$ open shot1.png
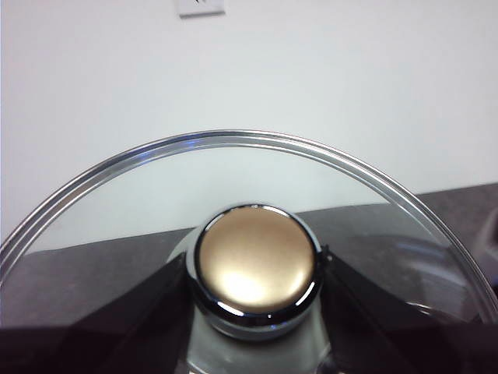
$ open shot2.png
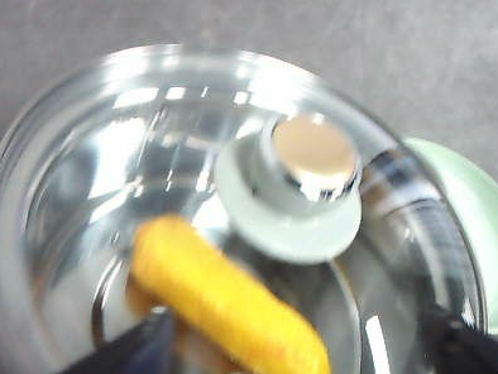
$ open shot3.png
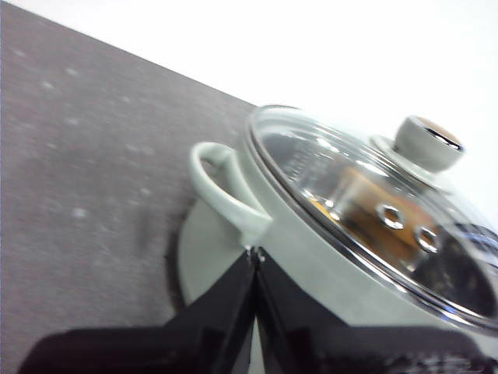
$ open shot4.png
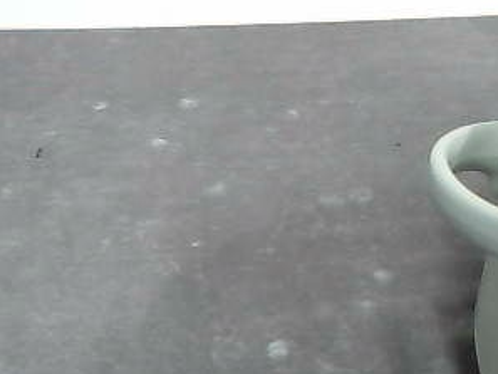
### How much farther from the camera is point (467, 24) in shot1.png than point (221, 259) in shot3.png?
57.4 centimetres

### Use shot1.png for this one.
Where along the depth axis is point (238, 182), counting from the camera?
83.3 centimetres

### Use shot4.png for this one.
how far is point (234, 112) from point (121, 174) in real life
11.6 centimetres

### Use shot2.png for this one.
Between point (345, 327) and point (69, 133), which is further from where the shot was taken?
Point (345, 327)

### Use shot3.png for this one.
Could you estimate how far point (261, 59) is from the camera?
74.5 centimetres

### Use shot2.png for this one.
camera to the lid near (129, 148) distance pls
31.5 centimetres

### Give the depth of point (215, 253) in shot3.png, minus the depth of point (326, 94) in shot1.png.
-56.3 centimetres

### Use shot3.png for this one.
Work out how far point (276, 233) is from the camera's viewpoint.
19.0 centimetres

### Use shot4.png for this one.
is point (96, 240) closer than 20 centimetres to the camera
No

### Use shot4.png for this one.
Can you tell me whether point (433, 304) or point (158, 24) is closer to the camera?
Point (433, 304)

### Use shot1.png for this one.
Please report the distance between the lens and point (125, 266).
76.6 centimetres

